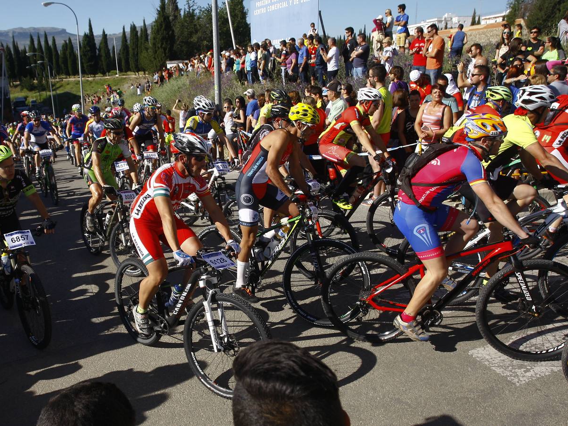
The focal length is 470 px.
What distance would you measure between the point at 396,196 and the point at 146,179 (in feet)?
21.1

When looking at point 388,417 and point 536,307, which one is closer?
point 388,417

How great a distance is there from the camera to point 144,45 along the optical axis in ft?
225

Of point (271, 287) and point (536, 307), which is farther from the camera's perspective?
point (271, 287)

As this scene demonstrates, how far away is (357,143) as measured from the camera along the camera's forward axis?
32.5ft

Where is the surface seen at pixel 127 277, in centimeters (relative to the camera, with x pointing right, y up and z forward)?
(-162, -67, 479)

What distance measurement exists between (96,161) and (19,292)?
3.23 m

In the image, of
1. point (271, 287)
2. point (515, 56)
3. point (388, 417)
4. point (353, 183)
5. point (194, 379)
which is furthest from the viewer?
point (515, 56)

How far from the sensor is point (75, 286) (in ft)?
20.6

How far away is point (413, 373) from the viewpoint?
3.91 m

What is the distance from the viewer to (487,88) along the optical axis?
692 cm

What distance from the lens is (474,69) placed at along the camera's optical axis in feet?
28.4

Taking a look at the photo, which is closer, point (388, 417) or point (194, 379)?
point (388, 417)

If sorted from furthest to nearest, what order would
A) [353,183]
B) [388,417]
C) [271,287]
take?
[353,183]
[271,287]
[388,417]

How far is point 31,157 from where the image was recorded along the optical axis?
15.2 m

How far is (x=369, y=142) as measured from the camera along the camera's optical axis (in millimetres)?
6982

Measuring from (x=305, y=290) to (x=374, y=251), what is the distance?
1.71 metres

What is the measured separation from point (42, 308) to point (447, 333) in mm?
3896

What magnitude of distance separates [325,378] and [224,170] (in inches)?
264

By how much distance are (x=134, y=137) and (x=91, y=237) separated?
4.25m

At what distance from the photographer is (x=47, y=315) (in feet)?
14.5

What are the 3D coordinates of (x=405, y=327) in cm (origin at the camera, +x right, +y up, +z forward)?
(107, -100, 409)

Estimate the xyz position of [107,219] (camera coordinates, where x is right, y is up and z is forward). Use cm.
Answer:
(-274, -11, 723)
